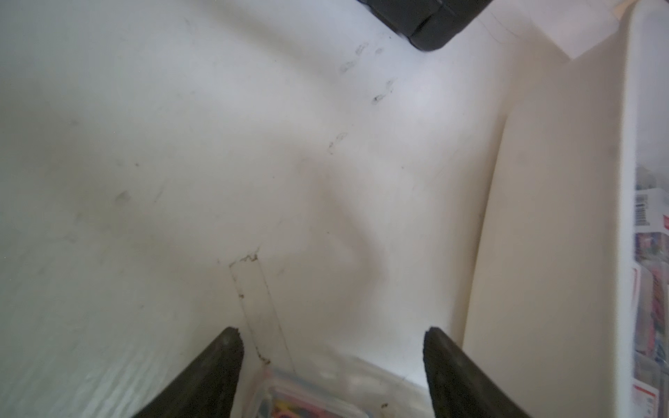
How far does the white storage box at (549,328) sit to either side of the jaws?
Right 3.2 inches
